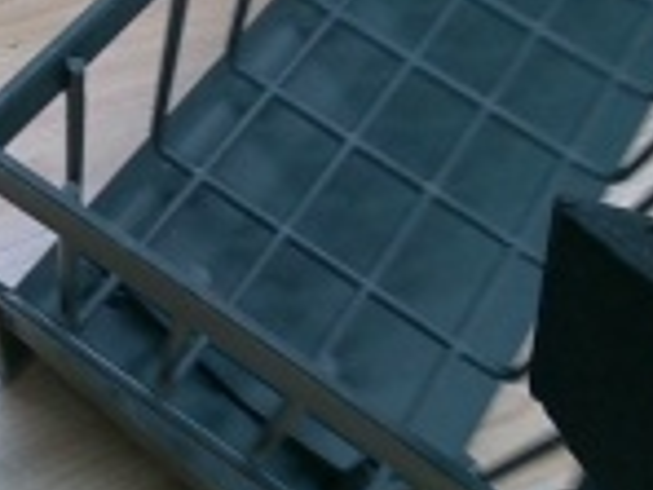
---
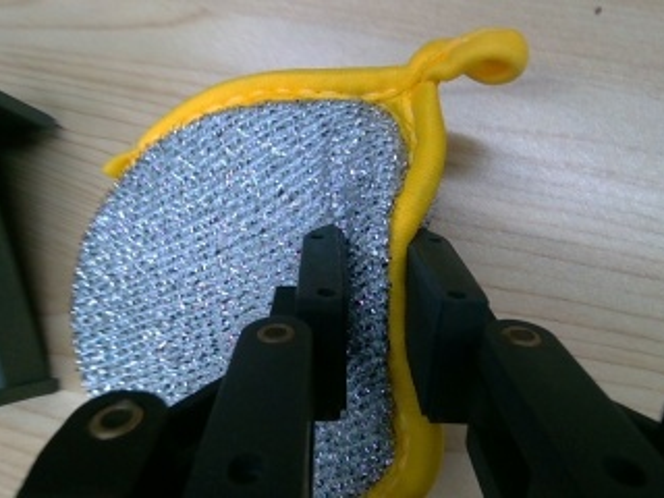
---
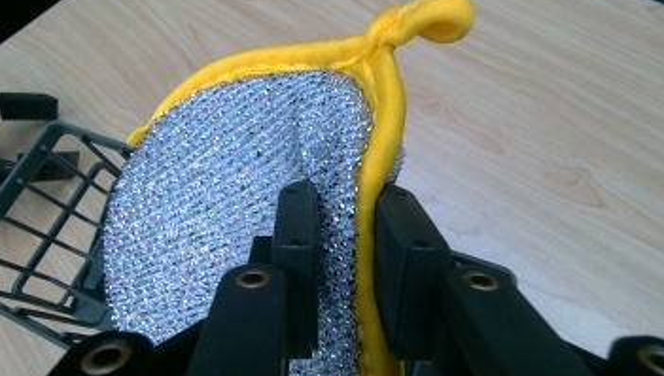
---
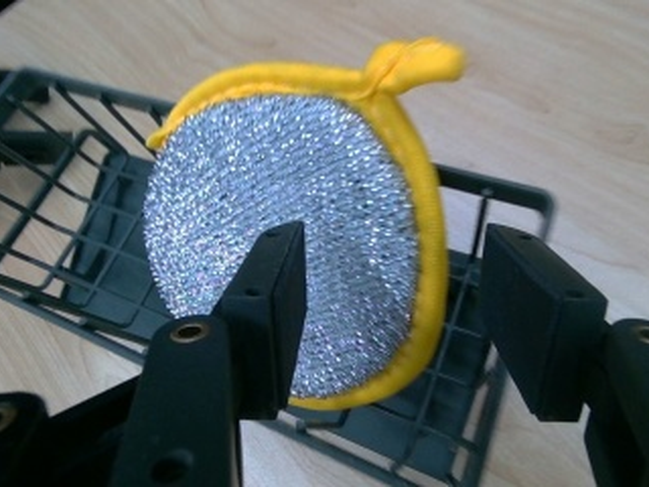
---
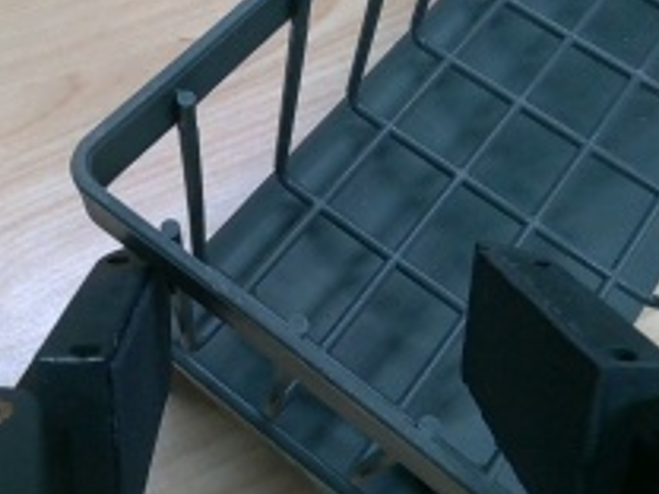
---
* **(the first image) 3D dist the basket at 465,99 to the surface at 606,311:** 16.7 cm
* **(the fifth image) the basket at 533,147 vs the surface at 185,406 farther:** the basket at 533,147
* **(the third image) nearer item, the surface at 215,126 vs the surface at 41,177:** the surface at 215,126
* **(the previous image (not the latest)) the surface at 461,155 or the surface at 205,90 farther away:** the surface at 461,155
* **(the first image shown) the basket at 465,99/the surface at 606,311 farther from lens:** the basket at 465,99
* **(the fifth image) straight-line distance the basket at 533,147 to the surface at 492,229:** 3.3 cm
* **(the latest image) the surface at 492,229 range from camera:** 20.4 cm
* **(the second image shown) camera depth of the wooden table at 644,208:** 12.0 cm
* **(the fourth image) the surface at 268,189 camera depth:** 13.6 cm
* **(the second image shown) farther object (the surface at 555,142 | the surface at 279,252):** the surface at 555,142
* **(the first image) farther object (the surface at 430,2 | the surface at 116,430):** the surface at 430,2
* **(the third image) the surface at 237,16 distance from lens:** 37.3 cm
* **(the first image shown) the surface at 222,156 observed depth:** 23.0 cm
